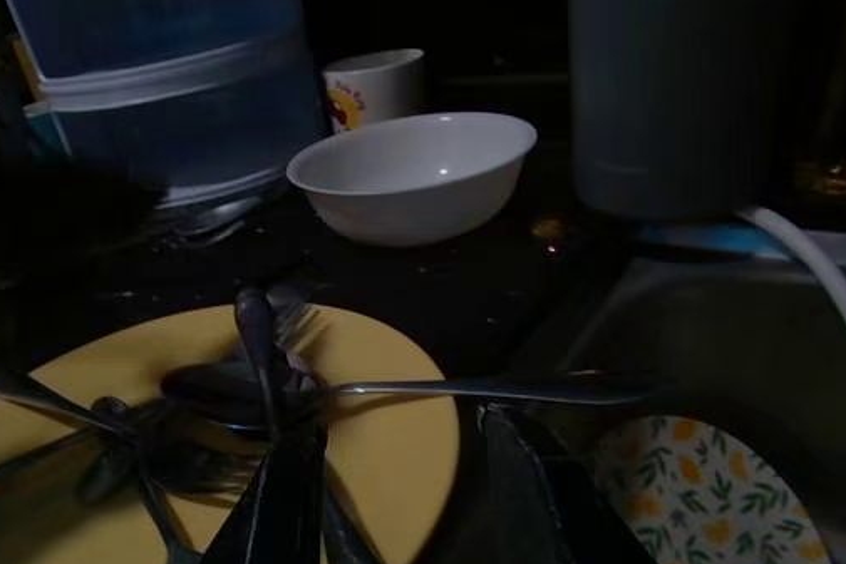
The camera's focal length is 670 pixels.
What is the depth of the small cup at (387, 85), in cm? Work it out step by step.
True size: about 7.6 cm
Edges: (328, 97), (422, 79)
Apparent size = sqrt((422 - 328)^2 + (97 - 79)^2) = 96 px
Distance from the camera = focal length * true size / apparent size = 670 * 7.6 / 96 = 53.0 cm
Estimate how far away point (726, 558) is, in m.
0.375
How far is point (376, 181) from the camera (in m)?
0.477
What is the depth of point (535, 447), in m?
0.091
